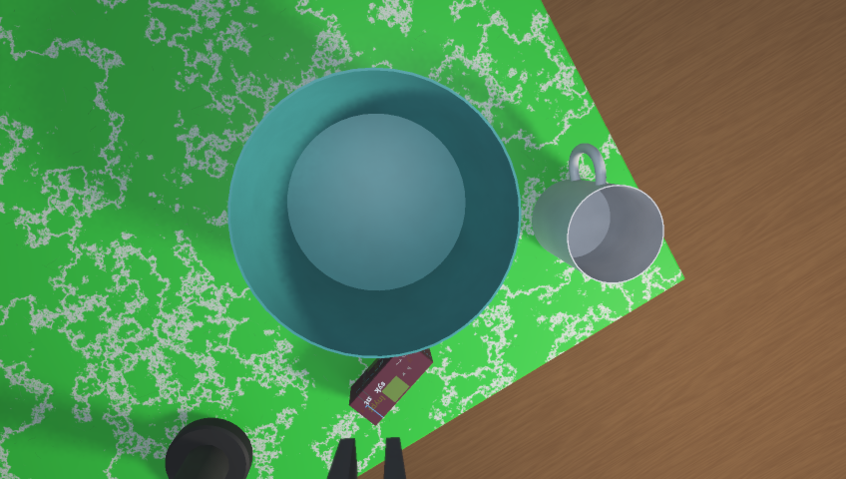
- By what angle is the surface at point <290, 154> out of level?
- roughly 76 degrees
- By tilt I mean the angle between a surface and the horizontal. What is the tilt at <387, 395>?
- roughly 0 degrees
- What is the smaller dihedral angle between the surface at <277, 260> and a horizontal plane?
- roughly 77 degrees
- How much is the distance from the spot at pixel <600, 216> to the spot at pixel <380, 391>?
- roughly 30 cm
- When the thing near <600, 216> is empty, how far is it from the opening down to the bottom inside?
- roughly 11 cm
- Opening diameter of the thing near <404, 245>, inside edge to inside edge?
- roughly 24 cm
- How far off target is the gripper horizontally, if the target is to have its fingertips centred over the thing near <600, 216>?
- roughly 21 cm
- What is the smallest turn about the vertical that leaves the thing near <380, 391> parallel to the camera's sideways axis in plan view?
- roughly 48 degrees
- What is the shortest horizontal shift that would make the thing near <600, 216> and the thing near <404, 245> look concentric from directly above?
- roughly 21 cm
